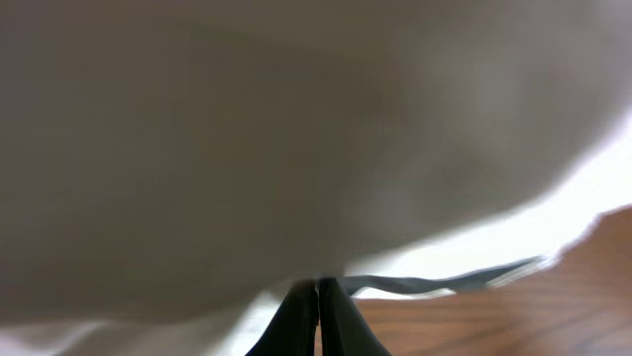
Distance of pixel (x=292, y=339) from camera < 1.3in? Return a boolean.
Answer: False
From this vantage point, how far off is pixel (x=333, y=292), in inches?
Answer: 3.1in
Say the depth of pixel (x=300, y=297). Answer in inches.
Answer: 3.0in
